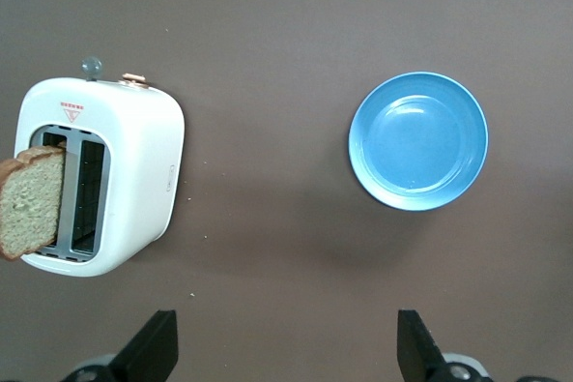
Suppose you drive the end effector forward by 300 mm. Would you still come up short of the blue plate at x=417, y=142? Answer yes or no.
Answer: yes
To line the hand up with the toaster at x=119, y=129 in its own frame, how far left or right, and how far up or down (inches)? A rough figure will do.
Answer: left 8 and up 4
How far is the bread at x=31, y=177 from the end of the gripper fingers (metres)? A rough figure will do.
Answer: 0.34
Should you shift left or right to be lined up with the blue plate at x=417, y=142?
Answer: right
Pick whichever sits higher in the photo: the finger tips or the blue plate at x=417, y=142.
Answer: the blue plate at x=417, y=142
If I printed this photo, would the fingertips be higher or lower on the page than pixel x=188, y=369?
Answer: higher
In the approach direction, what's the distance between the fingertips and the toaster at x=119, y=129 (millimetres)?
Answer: 240
